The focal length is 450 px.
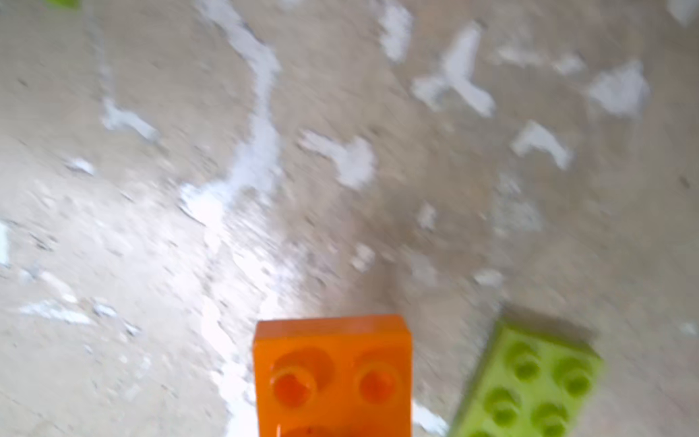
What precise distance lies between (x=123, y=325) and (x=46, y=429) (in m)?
0.05

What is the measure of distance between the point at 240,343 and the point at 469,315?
75mm

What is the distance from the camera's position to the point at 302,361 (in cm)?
8.7

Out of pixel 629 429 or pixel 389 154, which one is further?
pixel 629 429

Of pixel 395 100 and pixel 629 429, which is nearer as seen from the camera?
pixel 395 100

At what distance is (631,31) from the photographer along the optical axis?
0.13 m

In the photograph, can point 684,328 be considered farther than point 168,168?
Yes

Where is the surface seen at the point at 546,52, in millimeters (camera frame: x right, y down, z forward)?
(52, -41, 132)

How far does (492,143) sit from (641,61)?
42 mm

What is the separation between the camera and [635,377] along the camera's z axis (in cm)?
15.9

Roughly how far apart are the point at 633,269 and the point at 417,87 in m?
0.08

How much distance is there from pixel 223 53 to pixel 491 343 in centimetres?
11.5

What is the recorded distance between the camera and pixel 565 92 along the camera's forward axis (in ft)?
0.44

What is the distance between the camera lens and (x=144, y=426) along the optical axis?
0.15m

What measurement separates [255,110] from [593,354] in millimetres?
123

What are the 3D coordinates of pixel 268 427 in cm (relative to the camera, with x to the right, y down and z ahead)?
(-1.6, 3.9, 8.8)

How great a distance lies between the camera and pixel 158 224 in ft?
0.45

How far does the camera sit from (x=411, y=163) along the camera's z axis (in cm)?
13.7

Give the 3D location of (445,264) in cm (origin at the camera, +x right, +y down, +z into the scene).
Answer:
(2.9, 1.3, 14.5)

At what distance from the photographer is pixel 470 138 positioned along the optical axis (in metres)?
0.14

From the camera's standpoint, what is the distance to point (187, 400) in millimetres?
153
